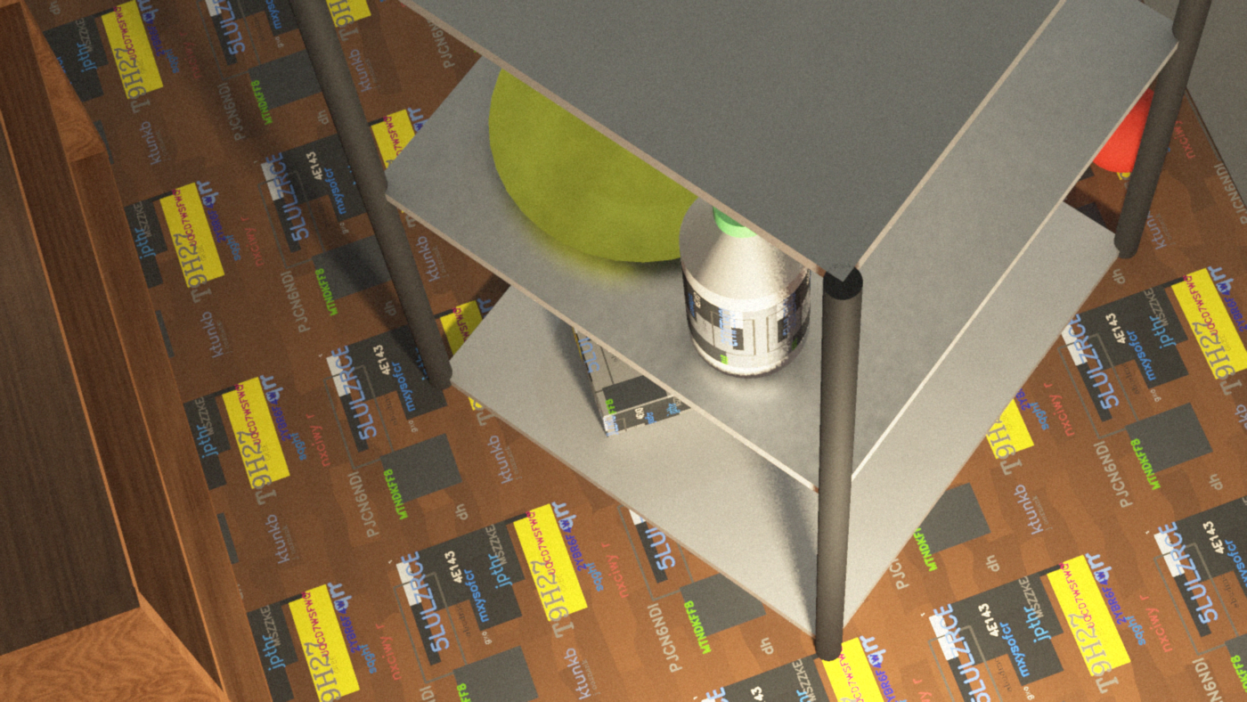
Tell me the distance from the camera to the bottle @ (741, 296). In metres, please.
1.29 metres
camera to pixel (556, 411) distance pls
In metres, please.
1.70 metres
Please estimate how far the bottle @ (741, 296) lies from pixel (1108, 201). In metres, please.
0.53 metres
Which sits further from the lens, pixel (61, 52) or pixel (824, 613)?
pixel (61, 52)
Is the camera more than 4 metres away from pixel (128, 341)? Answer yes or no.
no
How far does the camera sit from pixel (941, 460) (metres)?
1.67 metres
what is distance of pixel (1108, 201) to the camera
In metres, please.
1.74 metres
